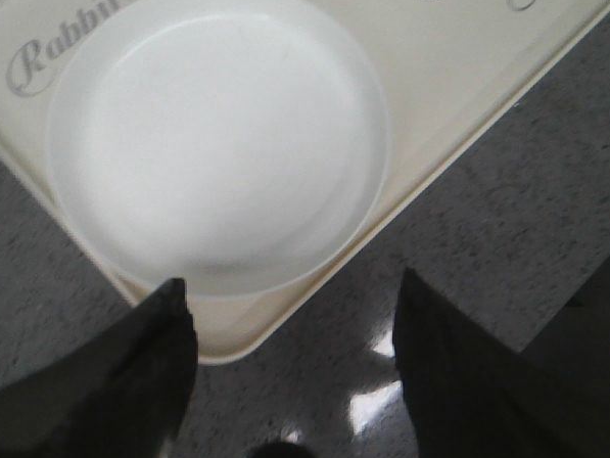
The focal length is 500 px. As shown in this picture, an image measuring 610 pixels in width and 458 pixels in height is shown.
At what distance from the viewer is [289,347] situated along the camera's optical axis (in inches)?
10.31

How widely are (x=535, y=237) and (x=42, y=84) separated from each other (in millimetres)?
290

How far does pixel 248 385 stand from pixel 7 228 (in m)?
0.16

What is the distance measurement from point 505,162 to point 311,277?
124mm

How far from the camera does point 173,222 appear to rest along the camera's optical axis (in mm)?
272

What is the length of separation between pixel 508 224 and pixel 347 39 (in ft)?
0.44

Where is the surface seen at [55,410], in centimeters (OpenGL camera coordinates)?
(-3.3, -2.4, -6.7)

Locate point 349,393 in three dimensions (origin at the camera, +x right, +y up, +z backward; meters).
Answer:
(0.022, -0.082, -0.257)

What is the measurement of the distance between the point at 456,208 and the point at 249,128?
0.400ft

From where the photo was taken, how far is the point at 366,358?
259 millimetres

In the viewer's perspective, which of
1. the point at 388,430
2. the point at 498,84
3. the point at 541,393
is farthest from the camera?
the point at 498,84

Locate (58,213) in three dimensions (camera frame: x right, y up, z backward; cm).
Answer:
(-13.1, 0.9, -26.8)

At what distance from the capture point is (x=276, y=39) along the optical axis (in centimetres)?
28.9

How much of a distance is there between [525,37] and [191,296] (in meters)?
0.24

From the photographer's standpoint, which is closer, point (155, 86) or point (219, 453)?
point (219, 453)

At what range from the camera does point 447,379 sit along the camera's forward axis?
9.3 cm

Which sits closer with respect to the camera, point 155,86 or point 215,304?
point 215,304

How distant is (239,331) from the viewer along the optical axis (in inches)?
10.32

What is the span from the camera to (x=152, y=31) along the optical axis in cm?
28.6

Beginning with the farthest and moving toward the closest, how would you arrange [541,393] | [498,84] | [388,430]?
[498,84], [388,430], [541,393]

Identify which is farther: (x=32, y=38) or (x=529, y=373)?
(x=32, y=38)

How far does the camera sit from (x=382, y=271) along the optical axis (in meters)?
0.27

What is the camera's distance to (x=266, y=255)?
0.876 ft
